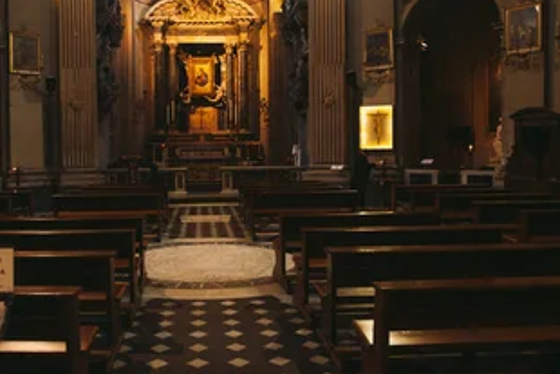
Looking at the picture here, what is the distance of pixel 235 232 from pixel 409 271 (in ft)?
23.5

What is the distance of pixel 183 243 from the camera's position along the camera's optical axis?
32.9 feet

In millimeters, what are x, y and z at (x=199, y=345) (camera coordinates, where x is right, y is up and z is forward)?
(-741, -1434, 5073)

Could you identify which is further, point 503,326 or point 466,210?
point 466,210

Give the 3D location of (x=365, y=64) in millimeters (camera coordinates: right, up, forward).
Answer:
(2220, 3274, 15197)

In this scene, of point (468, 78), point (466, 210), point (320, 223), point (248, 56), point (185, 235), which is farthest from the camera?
point (248, 56)

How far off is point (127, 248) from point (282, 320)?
5.71ft

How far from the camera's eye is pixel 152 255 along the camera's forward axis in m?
8.90

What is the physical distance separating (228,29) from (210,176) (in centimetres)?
678

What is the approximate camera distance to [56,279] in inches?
166

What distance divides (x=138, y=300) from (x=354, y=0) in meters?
11.6

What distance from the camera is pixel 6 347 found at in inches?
117

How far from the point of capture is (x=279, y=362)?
4.73 metres

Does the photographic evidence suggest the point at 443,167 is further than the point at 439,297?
Yes

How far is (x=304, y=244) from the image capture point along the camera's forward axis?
560 centimetres

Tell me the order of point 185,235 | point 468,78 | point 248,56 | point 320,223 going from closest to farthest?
1. point 320,223
2. point 185,235
3. point 468,78
4. point 248,56

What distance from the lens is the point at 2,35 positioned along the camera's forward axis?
13497 millimetres

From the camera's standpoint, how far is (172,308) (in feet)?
20.3

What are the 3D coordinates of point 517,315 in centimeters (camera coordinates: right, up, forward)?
(137, -75, 351)

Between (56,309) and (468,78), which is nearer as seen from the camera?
(56,309)

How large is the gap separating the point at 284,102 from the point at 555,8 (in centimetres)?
1170

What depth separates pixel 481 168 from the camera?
640 inches

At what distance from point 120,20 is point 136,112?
15.2 ft
